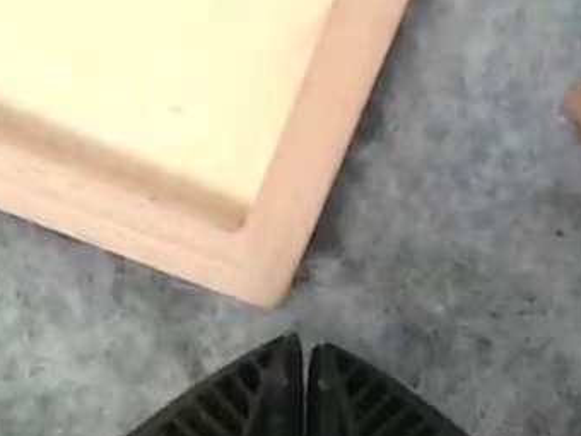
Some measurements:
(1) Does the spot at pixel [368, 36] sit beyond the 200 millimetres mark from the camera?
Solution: No.
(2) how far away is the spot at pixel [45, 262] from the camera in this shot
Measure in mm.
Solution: 131 millimetres.
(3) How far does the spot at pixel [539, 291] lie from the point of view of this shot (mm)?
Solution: 130 millimetres.
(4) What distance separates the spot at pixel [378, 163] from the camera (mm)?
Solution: 128 millimetres.
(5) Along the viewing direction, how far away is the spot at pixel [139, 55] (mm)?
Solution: 123 millimetres.
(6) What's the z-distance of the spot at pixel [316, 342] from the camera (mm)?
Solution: 133 millimetres.
